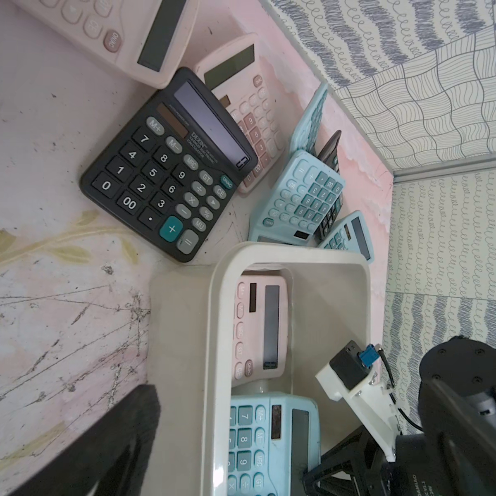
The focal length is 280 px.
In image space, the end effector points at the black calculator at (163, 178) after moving up.
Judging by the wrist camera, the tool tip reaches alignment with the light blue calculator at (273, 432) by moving down.
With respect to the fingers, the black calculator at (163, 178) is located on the left.
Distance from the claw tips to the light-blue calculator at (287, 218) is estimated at twelve inches.
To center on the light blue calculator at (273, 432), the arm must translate left.
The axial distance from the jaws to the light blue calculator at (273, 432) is five inches.
